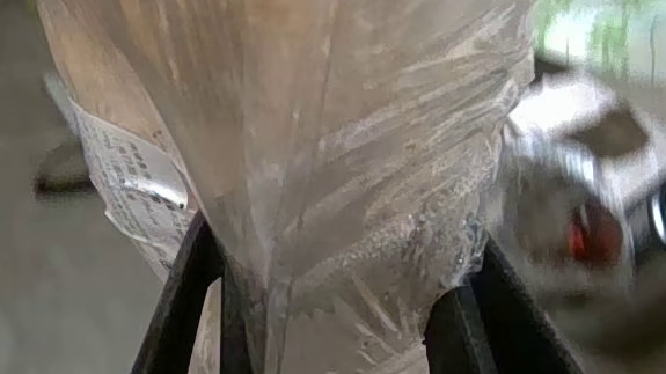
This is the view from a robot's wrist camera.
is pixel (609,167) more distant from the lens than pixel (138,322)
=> Yep.
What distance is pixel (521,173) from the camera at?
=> Approx. 1105 millimeters.
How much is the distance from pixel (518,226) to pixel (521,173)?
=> Approx. 76 millimeters.
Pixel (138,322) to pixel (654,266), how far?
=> Approx. 794 millimeters.
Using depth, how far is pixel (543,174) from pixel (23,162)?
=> Approx. 833 millimeters.
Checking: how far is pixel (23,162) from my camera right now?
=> Approx. 1242 millimeters.
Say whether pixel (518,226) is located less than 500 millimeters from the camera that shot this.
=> Nope.
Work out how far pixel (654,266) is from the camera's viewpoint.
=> Approx. 1176 millimeters.
